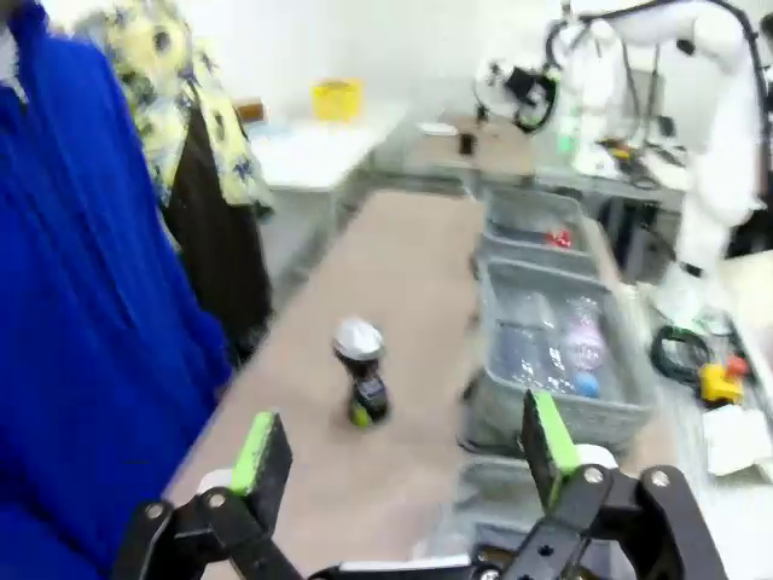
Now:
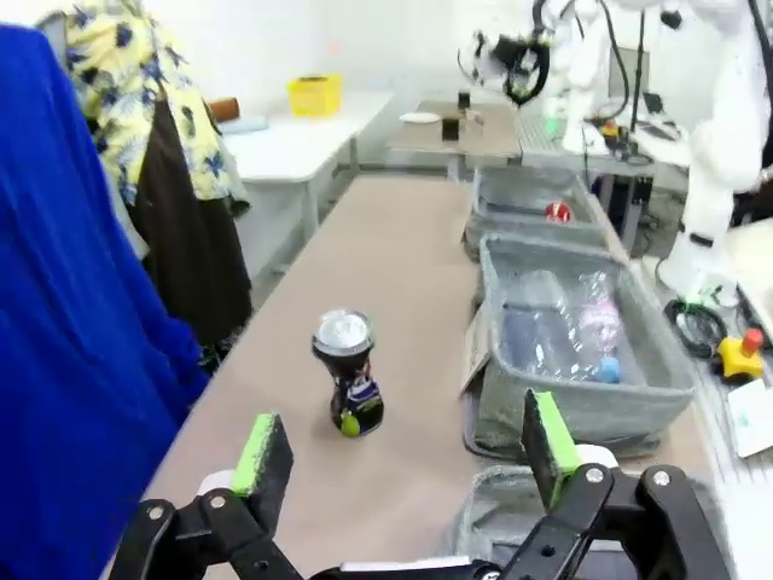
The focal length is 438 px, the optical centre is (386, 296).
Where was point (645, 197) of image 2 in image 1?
[650, 221]
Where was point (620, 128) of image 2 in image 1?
[631, 151]
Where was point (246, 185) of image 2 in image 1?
[273, 192]
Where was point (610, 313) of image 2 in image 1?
[594, 336]
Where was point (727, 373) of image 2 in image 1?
[709, 397]
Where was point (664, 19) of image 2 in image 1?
[680, 45]
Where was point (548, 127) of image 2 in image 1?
[563, 145]
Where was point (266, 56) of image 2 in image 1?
[292, 60]
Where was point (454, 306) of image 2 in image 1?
[457, 319]
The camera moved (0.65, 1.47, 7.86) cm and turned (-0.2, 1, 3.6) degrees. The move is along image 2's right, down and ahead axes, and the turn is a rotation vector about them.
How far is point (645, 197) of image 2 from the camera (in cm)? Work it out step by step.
Same point in image 1: (650, 221)
Lens distortion: too large to triangulate
Depth ≈ 173.3 cm
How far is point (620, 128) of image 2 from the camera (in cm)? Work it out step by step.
Same point in image 1: (631, 151)
Lens distortion: too large to triangulate
Depth ≈ 190.3 cm
